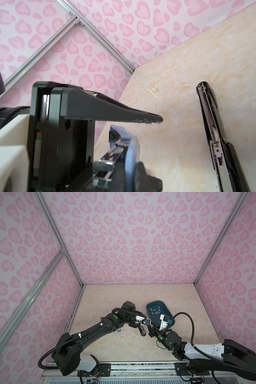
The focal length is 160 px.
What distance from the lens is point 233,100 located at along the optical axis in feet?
0.990

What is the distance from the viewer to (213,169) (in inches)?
10.22

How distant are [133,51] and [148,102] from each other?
0.382 meters

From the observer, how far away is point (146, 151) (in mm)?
402

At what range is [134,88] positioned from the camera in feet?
2.325

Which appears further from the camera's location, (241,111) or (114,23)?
(114,23)

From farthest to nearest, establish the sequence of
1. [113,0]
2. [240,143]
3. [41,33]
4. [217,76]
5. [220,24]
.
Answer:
[41,33] → [113,0] → [220,24] → [217,76] → [240,143]

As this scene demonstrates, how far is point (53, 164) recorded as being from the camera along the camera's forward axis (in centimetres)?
11.7

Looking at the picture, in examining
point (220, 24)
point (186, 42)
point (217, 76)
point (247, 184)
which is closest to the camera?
point (247, 184)

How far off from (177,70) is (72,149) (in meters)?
0.445

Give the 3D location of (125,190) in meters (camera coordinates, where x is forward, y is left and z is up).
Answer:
(0.084, 0.001, -0.044)

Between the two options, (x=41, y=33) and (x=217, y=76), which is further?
(x=41, y=33)

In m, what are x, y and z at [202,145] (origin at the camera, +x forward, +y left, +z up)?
(0.298, -0.136, -0.084)

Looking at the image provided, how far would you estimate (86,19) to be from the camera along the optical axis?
31.34 inches

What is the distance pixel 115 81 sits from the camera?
87.8cm

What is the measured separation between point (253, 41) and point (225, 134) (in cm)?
22.0

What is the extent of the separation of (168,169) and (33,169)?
26.8 centimetres

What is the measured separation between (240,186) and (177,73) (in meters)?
0.344

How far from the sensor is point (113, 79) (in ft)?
2.845

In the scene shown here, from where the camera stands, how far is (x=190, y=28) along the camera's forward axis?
23.14 inches

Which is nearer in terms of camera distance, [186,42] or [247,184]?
[247,184]

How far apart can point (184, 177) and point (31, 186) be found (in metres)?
0.250

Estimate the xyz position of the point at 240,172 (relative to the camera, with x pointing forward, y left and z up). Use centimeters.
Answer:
(22.3, -15.2, -9.6)
